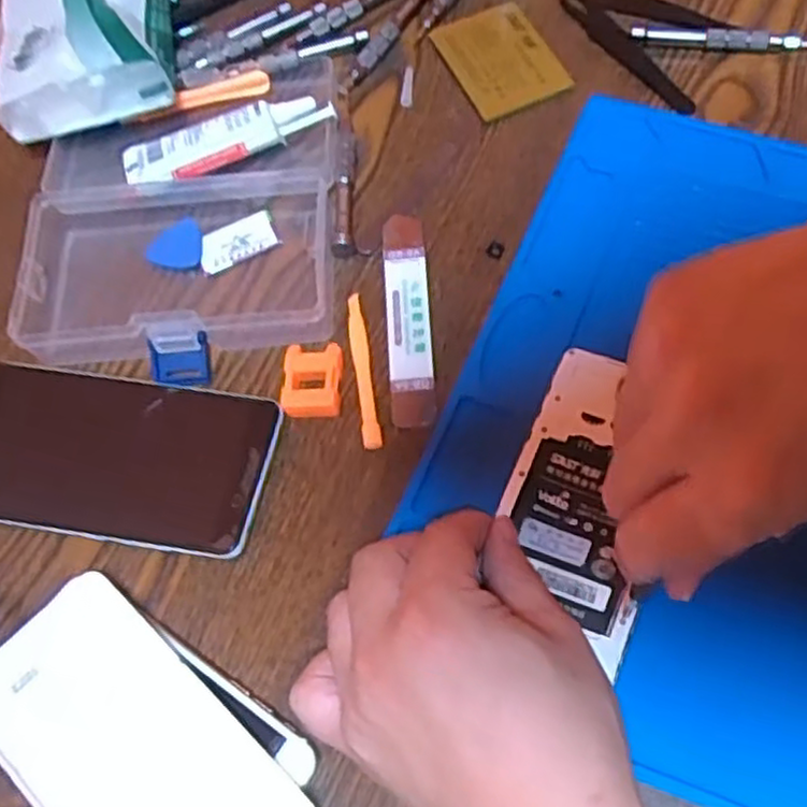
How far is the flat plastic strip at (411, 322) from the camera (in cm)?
37.2
